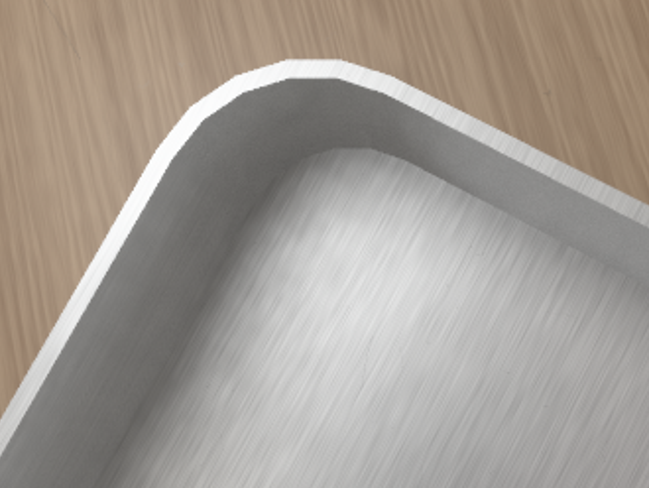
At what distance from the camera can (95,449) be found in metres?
0.252

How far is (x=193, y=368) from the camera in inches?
10.55

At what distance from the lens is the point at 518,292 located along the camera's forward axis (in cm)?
25.6

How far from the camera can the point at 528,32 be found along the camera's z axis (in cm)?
26.5

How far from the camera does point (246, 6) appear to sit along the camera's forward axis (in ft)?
0.918

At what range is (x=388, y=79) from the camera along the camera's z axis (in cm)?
18.9

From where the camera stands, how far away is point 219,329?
0.268 metres

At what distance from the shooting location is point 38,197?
0.284 metres

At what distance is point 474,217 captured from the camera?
259mm
